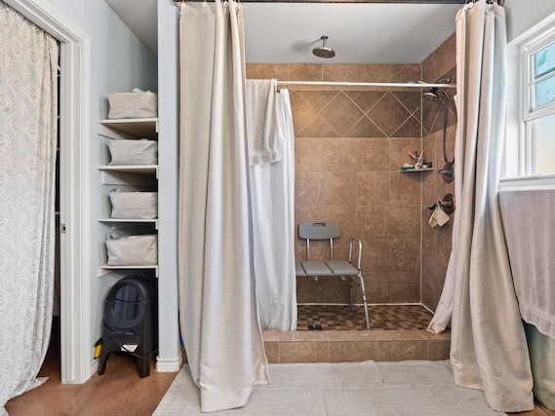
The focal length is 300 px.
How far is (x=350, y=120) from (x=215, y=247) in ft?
6.17

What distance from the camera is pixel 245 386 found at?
5.06ft

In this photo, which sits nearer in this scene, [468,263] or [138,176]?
[468,263]

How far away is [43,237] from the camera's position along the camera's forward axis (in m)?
1.61

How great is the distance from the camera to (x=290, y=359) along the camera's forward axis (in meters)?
1.87

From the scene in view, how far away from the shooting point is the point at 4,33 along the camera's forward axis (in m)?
1.37

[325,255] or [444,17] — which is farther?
[325,255]

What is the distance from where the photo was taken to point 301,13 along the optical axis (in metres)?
2.06

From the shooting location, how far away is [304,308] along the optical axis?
105 inches

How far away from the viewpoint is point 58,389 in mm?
1641

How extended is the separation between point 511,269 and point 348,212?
1.38 meters

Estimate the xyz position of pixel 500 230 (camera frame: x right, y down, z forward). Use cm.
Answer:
(120, 12, 159)

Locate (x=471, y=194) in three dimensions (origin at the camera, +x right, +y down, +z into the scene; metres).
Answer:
(1.08, -0.08, 1.64)

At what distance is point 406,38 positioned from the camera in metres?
2.33

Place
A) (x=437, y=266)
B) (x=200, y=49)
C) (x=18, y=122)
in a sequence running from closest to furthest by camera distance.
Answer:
(x=18, y=122)
(x=200, y=49)
(x=437, y=266)

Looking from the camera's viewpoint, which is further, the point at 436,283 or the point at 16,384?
the point at 436,283

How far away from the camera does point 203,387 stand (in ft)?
4.98

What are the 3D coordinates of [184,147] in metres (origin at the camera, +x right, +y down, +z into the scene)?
(-0.53, -0.35, 1.71)

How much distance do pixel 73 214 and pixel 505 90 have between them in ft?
8.26

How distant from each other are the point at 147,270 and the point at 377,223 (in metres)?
2.03

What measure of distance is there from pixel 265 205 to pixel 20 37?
1550mm

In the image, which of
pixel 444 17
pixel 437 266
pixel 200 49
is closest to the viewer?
pixel 200 49

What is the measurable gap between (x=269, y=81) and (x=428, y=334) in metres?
1.98
